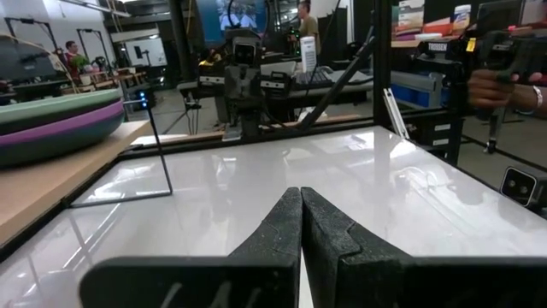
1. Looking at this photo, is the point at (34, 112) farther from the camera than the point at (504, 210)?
No
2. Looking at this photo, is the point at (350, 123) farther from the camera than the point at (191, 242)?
Yes
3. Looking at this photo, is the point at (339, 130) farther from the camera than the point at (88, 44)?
No
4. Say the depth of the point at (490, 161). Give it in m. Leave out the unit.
2.230
